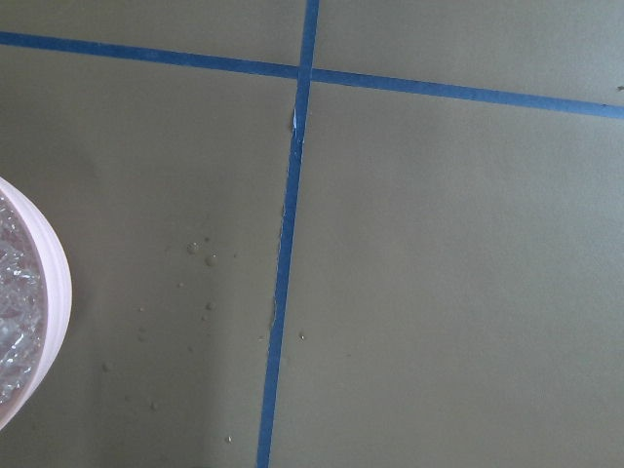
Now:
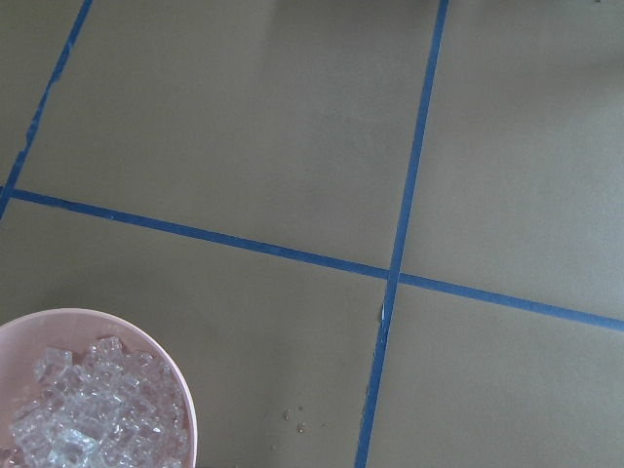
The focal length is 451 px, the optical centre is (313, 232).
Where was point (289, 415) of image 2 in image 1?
[194, 249]
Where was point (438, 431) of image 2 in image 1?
[367, 247]
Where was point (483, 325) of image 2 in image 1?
[416, 122]
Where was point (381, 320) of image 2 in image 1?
[293, 129]
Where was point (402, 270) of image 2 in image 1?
[315, 65]
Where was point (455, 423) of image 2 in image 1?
[387, 237]
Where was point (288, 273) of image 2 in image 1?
[171, 83]
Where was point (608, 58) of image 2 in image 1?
out of view
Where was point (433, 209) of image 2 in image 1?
out of view
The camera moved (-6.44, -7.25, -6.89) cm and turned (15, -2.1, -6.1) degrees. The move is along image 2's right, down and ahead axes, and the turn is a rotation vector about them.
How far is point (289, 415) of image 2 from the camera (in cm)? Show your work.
Match in image 1: (194, 249)
Lens distortion: small
Without the rotation = (194, 249) rotated by (-15, 2.1, 6.1) degrees = (199, 358)
Shift in x = 199 - 289 = -90 px
Pixels from centre = 199 - 313 = -114 px
Depth = (focal length * move right - pixels from centre * move ahead) / shift = (451 * (-6.44) - (-114) * (-6.89)) / (-90) = (-2904.44 - 785.46) / (-90) = -3689.9 / (-90) = 41.0 cm
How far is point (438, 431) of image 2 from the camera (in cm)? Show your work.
Match in image 1: (367, 247)
Lens distortion: small
Without the rotation = (367, 247) rotated by (-15, 2.1, 6.1) degrees = (378, 376)
Shift in x = 378 - 438 = -60 px
Pixels from centre = 378 - 313 = 65 px
Depth = (focal length * move right - pixels from centre * move ahead) / shift = (451 * (-6.44) - 65 * (-6.89)) / (-60) = (-2904.44 - (-447.85)) / (-60) = -2456.59 / (-60) = 40.9 cm
